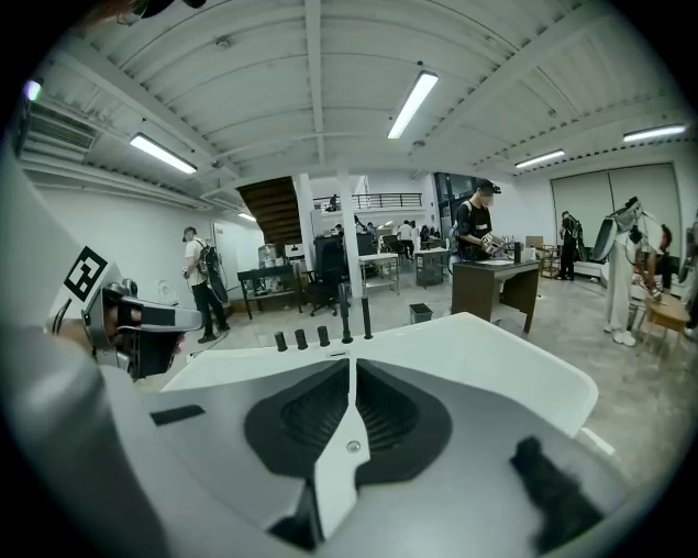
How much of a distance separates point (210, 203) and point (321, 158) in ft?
10.04

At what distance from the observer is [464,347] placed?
23.12 inches

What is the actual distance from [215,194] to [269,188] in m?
1.39

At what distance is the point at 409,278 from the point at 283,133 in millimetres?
4246

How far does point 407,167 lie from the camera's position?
3190 millimetres

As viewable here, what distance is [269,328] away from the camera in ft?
7.82

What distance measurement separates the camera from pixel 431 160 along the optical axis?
3.10 metres

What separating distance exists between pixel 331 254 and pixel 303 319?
4.049 feet

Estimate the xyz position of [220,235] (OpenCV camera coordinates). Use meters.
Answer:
(-3.982, -1.336, 4.338)

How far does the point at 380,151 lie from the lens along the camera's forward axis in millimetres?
2878

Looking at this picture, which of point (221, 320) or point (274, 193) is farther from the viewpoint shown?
point (274, 193)

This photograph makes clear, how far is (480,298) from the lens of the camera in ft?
3.75

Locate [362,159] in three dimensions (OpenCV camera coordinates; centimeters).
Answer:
(26.5, -249.5, 302.9)

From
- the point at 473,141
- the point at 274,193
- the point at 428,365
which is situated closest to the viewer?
the point at 428,365

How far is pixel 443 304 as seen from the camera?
8.100 feet

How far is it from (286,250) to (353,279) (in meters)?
1.97

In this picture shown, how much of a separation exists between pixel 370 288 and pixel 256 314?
101.47 inches

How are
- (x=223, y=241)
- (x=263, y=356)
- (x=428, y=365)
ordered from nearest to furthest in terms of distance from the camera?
1. (x=428, y=365)
2. (x=263, y=356)
3. (x=223, y=241)

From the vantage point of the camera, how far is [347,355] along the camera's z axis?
695mm

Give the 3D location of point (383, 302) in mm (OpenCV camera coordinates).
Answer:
(611, 425, 2926)

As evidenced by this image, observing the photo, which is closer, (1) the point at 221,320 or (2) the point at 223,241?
(1) the point at 221,320

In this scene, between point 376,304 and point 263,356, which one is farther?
point 376,304

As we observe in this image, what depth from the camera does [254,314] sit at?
10.030 ft
